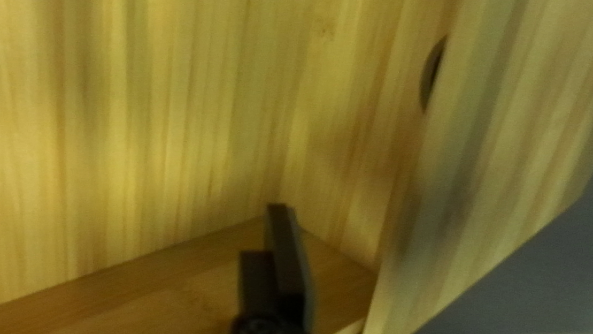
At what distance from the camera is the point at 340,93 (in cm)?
19.9

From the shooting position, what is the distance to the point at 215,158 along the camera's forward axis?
0.191m

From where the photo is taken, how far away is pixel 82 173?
0.154 meters

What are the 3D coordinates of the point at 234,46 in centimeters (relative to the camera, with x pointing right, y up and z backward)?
(-2.0, 3.7, -17.9)

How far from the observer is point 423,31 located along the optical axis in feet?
0.594

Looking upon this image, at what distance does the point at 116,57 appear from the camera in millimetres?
149

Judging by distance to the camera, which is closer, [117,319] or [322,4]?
[117,319]

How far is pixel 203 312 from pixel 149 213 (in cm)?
3.7

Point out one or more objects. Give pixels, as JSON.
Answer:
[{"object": "wooden panel", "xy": [539, 122]}]

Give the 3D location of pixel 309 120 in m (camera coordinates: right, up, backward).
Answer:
(0.004, 0.016, -0.208)

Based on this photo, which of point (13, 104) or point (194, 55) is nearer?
point (13, 104)

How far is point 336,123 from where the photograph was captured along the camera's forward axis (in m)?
0.202

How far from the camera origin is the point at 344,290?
0.188m

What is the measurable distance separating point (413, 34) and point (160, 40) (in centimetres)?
7.6

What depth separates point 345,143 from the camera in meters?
0.201

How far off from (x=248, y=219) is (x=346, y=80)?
62 mm

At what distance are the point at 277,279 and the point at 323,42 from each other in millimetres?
107

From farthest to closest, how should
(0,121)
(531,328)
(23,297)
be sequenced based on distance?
(531,328) > (23,297) > (0,121)
